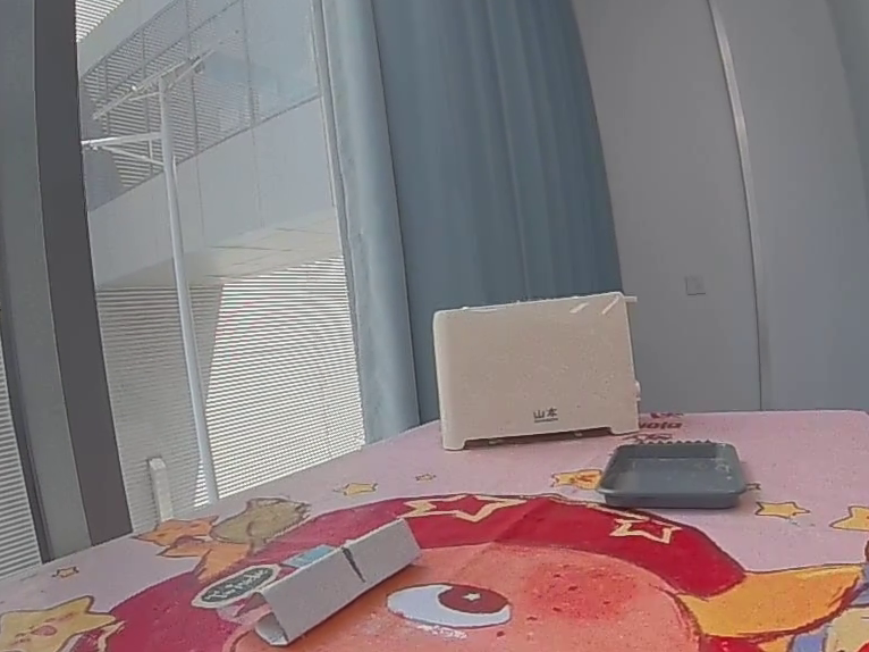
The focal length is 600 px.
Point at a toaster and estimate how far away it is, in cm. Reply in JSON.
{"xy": [545, 366], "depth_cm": 63.2}
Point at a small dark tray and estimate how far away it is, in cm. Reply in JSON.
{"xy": [650, 475], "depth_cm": 40.8}
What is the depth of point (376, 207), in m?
1.038
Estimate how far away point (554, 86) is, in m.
2.069
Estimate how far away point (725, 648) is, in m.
0.207
